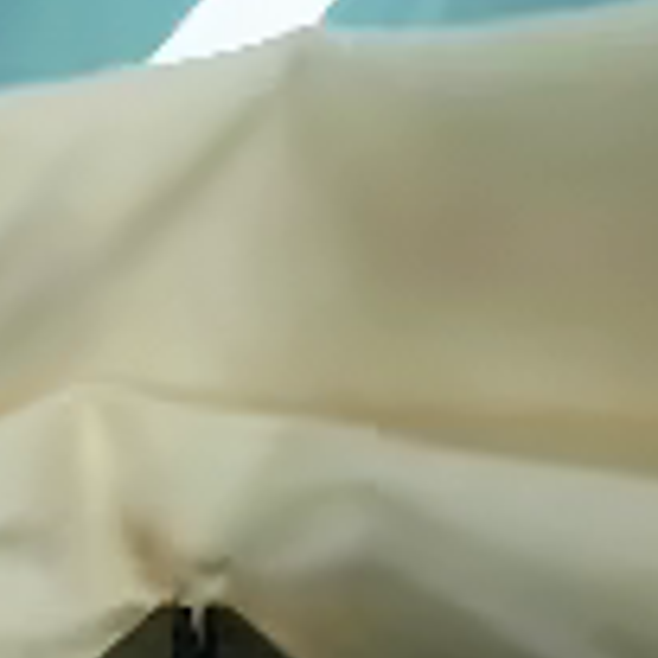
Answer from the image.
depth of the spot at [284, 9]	227 mm.
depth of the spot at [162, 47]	210 mm.
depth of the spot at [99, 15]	201 mm.
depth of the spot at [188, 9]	212 mm.
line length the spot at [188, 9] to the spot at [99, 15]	16 mm.
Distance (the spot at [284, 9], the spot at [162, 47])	25 mm.
